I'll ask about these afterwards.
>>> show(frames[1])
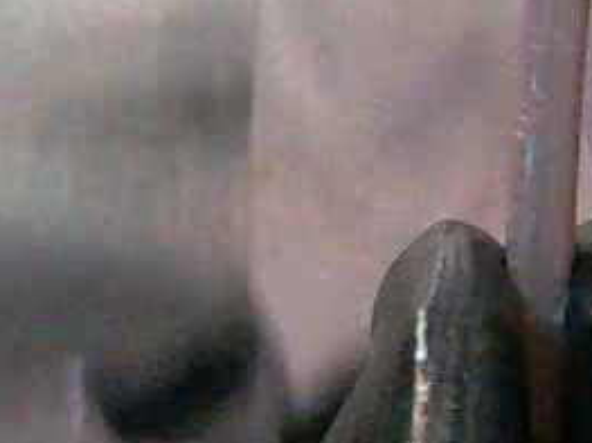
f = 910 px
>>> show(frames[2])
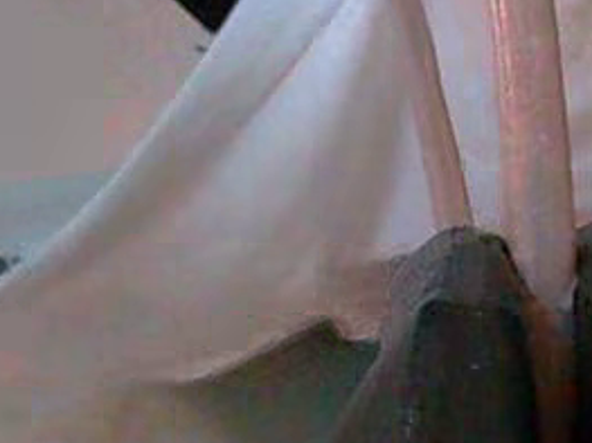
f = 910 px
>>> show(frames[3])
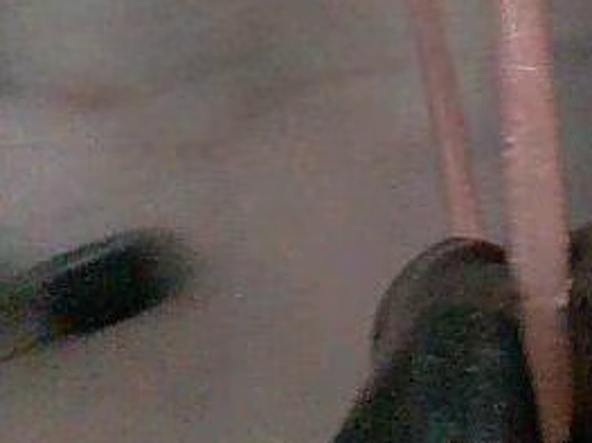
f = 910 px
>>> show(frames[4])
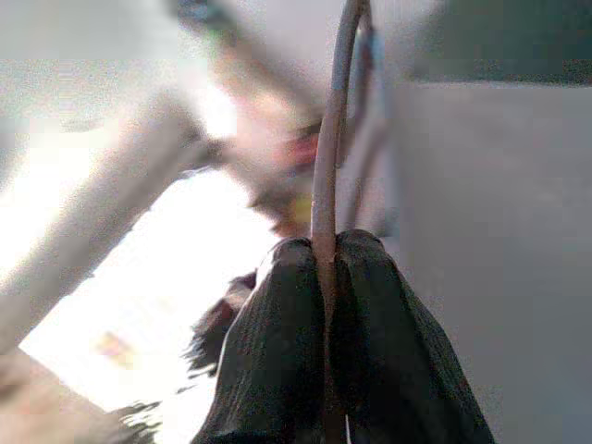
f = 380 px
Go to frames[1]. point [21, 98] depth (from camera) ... 101.5 cm.
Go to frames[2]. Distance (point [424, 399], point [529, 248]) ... 2.4 cm.
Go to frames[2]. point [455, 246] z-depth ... 8.3 cm.
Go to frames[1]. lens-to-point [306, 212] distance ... 82.0 cm.
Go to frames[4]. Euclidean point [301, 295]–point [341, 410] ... 2.2 cm.
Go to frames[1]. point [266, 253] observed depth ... 82.3 cm.
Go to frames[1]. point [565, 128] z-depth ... 8.1 cm.
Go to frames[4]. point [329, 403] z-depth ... 6.8 cm.
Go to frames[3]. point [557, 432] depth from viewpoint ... 7.4 cm.
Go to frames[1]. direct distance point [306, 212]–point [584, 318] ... 74.8 cm.
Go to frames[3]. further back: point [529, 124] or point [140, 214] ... Point [140, 214].
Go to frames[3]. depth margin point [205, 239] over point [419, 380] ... 70.6 cm.
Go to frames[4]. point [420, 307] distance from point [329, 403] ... 2.4 cm.
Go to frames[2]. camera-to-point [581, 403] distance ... 7.3 cm.
